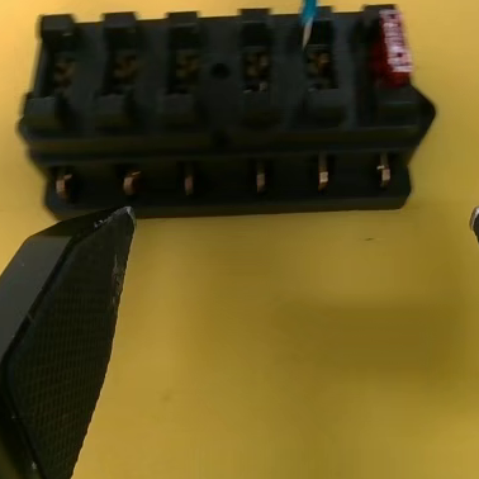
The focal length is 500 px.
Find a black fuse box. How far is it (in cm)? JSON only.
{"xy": [185, 114], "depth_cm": 11.0}
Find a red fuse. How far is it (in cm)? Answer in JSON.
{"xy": [390, 57], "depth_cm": 11.2}
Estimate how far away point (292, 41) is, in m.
0.122
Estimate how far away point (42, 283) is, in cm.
6.5
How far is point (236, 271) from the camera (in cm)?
12.4
